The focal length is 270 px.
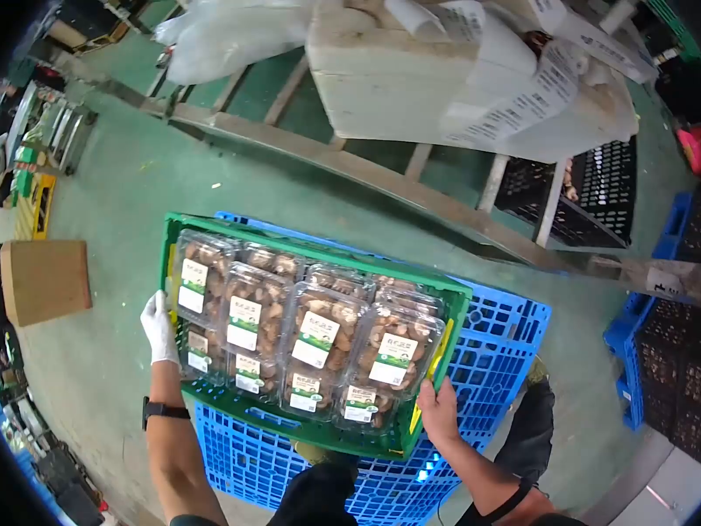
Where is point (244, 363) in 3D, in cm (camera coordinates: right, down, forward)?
(-22.7, 21.4, 51.3)

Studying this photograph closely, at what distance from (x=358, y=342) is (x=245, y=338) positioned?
198 millimetres

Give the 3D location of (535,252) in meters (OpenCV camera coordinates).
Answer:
(0.353, -0.018, 0.428)

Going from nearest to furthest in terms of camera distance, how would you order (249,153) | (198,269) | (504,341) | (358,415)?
(198,269) < (358,415) < (504,341) < (249,153)

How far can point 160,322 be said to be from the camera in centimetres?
40.5

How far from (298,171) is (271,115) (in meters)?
0.32

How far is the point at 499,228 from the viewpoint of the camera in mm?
446

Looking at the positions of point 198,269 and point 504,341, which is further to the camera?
point 504,341

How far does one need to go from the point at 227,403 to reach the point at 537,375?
0.97m

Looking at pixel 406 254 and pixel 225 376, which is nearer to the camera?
pixel 225 376

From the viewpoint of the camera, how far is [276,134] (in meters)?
0.45

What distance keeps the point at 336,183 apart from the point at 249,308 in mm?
463

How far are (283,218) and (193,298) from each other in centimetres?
43.9

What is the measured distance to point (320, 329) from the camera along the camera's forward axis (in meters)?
0.42

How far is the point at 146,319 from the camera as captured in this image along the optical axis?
402 millimetres

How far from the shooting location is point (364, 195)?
747 millimetres

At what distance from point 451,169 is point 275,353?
2.194 feet

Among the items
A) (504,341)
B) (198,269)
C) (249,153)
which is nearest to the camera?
(198,269)

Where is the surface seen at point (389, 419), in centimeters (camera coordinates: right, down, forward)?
(7.8, 34.4, 51.4)

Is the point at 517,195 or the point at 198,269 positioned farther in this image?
the point at 517,195

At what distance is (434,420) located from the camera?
382 mm

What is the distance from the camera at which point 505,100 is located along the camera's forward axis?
215 millimetres

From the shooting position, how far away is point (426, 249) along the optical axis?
0.78 m
